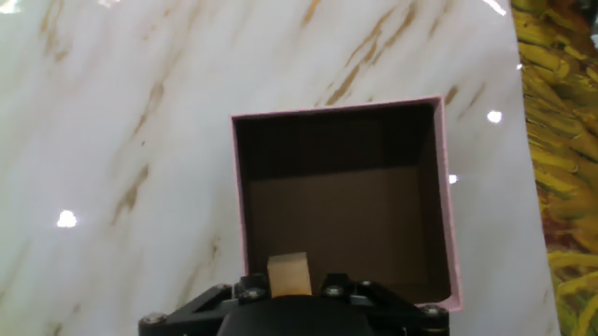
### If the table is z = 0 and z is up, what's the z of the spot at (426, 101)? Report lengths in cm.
6.5

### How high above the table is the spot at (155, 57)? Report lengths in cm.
0.0

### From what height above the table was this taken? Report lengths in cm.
35.0

